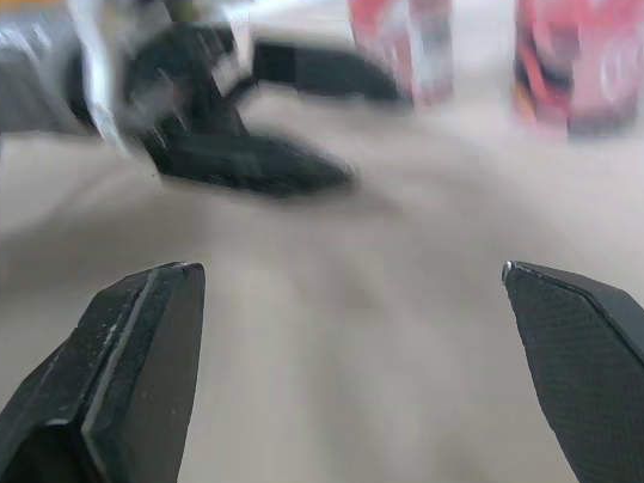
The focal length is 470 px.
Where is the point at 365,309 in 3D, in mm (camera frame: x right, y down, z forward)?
(17, 26, 183)

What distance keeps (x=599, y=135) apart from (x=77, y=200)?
30.8 centimetres

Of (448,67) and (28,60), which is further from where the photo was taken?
(448,67)

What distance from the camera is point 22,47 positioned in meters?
0.196

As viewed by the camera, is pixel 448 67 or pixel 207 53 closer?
pixel 207 53

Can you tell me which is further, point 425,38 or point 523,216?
point 425,38

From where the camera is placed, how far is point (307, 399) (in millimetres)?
152

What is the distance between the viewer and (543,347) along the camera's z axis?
0.089m

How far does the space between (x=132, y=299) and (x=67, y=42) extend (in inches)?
6.94

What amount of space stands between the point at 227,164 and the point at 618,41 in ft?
0.619

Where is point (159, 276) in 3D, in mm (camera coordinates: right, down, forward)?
(-28, 6, 79)

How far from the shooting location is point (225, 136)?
0.557 feet

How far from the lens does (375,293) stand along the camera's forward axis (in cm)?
18.9

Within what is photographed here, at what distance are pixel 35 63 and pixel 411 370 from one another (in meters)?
0.200

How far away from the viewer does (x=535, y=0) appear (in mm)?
224

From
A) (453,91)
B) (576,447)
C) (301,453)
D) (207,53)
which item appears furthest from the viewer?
(453,91)

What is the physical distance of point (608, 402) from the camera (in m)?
0.070

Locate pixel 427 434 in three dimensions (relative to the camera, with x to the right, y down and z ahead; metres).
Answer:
(0.029, 0.054, 0.132)

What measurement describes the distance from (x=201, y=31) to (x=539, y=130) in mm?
185

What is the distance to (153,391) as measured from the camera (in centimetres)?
6.5

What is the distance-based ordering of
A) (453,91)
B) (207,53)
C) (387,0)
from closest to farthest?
(207,53) → (387,0) → (453,91)

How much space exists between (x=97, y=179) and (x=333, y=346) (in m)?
0.228

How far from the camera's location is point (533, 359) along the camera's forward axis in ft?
0.305
